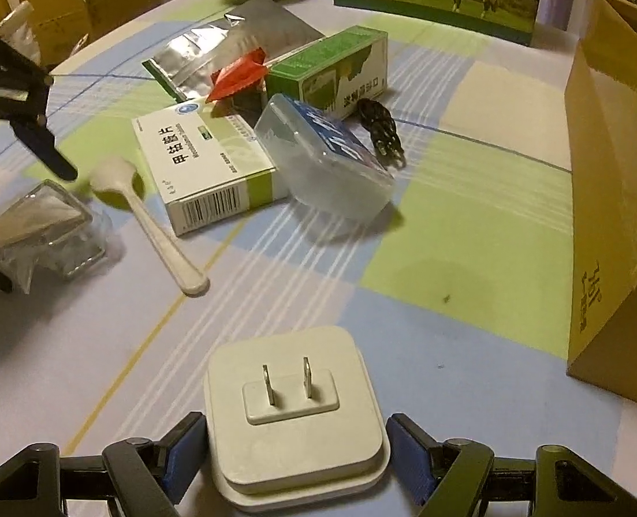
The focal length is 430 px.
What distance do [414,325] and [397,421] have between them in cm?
7.6

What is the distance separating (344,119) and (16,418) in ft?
0.948

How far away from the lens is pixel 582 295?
18.6 centimetres

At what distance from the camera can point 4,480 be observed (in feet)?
0.189

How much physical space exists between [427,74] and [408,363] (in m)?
0.306

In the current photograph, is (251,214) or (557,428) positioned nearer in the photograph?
(557,428)

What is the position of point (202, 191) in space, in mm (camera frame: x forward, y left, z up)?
(225, 61, 37)

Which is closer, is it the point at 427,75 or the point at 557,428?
the point at 557,428

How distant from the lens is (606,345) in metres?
0.151

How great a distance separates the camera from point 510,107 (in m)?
0.345

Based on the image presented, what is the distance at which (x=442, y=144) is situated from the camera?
0.299 m

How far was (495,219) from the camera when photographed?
24.6 centimetres

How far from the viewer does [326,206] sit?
226 millimetres

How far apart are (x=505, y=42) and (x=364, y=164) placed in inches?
15.75

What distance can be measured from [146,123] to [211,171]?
3.55 inches

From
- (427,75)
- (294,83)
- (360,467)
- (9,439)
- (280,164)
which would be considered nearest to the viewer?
(360,467)

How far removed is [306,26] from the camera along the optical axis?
0.394m

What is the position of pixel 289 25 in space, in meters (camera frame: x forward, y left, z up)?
(0.375, 0.025, 0.226)

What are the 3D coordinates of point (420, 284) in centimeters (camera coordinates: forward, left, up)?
(21.2, -5.1, -1.2)

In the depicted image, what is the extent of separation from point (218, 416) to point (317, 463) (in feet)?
0.112

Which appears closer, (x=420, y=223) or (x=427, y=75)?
(x=420, y=223)

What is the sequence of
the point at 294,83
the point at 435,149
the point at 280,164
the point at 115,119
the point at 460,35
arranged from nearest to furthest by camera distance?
the point at 280,164, the point at 294,83, the point at 435,149, the point at 115,119, the point at 460,35

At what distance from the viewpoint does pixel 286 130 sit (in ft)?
0.747
